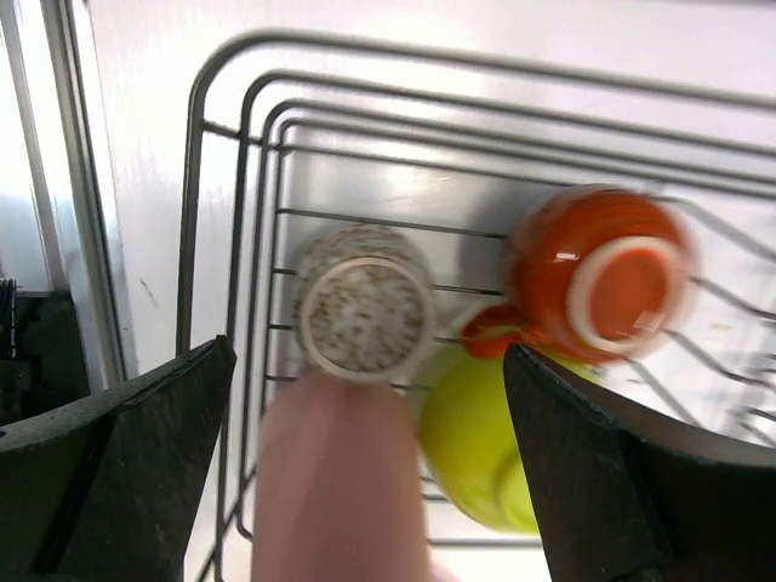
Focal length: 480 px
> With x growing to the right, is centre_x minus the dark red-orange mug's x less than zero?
Yes
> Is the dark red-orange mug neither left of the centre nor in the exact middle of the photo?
Yes
